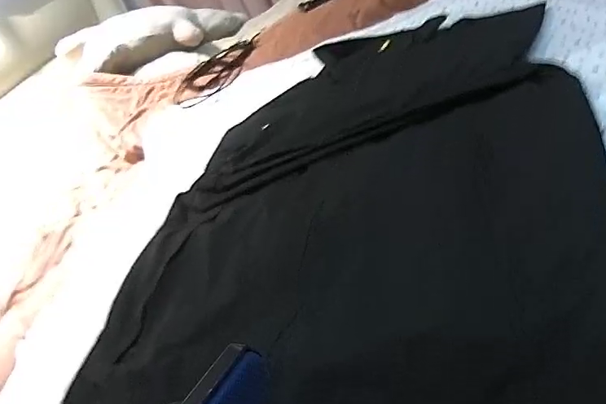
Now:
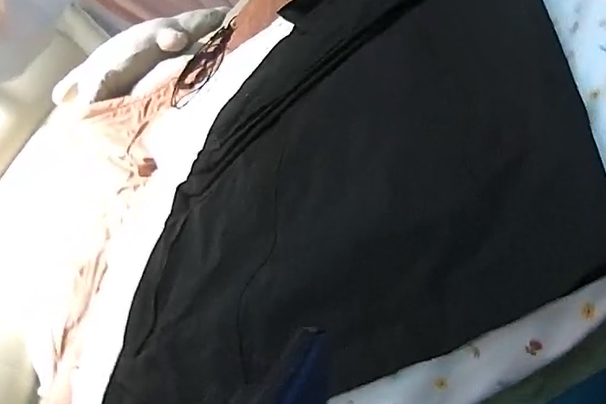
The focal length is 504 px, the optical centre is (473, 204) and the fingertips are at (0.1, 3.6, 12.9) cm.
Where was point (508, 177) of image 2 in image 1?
[568, 318]
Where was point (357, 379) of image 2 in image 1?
out of view
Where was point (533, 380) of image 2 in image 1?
out of view
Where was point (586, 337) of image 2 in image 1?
out of view
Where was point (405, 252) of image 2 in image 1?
[462, 359]
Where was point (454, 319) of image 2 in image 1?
out of view
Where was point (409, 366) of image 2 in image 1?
out of view
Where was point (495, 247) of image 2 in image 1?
[552, 376]
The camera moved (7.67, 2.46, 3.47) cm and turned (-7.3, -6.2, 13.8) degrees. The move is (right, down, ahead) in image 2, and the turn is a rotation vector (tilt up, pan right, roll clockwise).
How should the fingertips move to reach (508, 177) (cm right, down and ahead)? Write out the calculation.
Same point in image 1: (568, 318)
Lens distortion: small
Corrected for the turn = (568, 318) rotated by (7.3, 6.2, -13.8) degrees = (641, 222)
Disparity in x = 641 - 508 = 133 px
Pixels from centre = 641 - 473 = 168 px
Depth = (focal length * move right - pixels from centre * move ahead) / disparity = (504 * 7.67 - 168 * 3.47) / 133 = (3865.68 - 582.96) / 133 = 3282.72 / 133 = 24.7 cm
Right of the camera = (x - centre x) * depth / focal length = (508 - 473) * 24.7 / 504 = 1.7 cm
Down from the camera = (y - centre y) * depth / focal length = (177 - 204) * 24.7 / 504 = -1.3 cm
Offset = (right, down, depth) - fingertips = (1.7, -1.3, 24.7) - (0.1, 3.6, 12.9) = (1.6, -4.9, 11.8) cm
If I closed now, would that point be between the fingertips? no
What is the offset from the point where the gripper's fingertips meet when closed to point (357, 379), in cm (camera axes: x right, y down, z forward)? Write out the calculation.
Same point in image 1: out of view, so can't triangulate
Depth: about 24.2 cm
Right of the camera: about -5.9 cm
Down from the camera: about 8.9 cm
Offset = (right, down, depth) - fingertips = (-5.9, 8.9, 24.2) - (0.1, 3.6, 12.9) = (-6.0, 5.3, 11.3) cm
If I closed now, would that point be between the fingertips? no
